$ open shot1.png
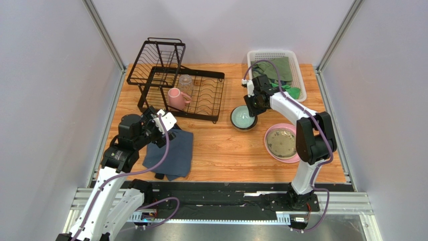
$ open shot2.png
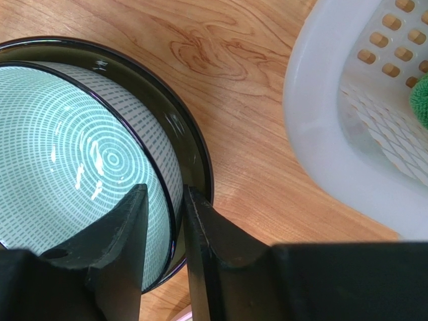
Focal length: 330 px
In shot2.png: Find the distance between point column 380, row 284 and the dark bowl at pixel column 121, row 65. 12.0cm
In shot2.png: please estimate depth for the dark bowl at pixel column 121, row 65 12.8cm
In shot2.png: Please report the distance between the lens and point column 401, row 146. 13.3cm
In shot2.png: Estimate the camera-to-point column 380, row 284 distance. 3.4cm
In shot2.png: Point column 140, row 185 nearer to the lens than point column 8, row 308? No
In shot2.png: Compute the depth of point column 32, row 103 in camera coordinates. 14.5cm
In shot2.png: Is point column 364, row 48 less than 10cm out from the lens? No
